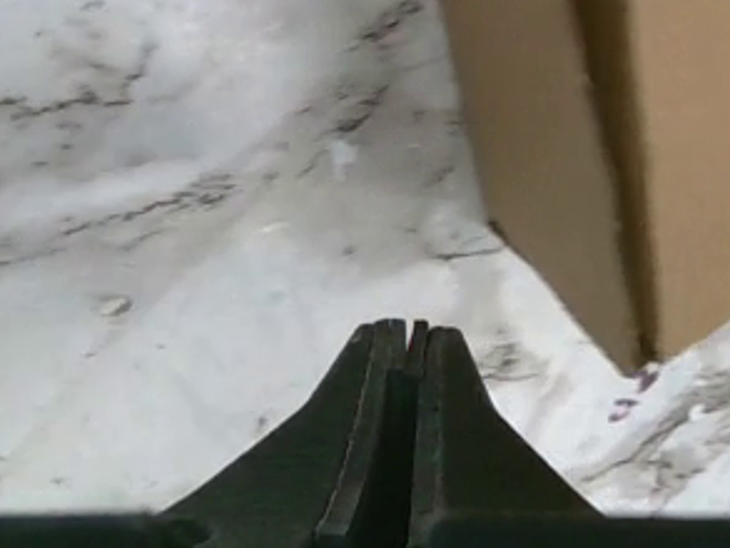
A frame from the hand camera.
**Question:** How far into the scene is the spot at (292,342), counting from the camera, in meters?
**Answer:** 0.21 m.

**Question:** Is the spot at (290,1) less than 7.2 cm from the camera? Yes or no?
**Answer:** No.

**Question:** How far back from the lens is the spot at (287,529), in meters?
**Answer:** 0.08 m.

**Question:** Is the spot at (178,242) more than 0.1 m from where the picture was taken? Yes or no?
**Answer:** Yes.

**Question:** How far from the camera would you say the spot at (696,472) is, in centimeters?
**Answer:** 32 cm.

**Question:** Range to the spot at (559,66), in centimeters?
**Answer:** 15 cm.

